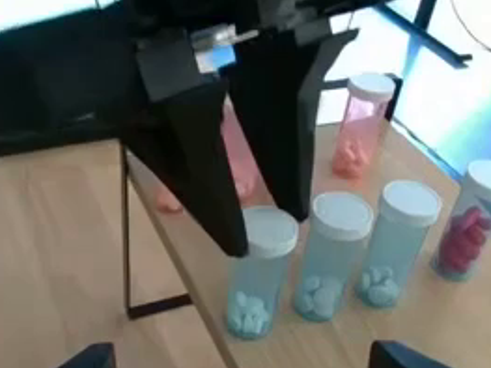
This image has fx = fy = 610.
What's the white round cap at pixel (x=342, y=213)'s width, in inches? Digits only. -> 1.0
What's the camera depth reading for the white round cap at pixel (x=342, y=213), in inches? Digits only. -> 10.3
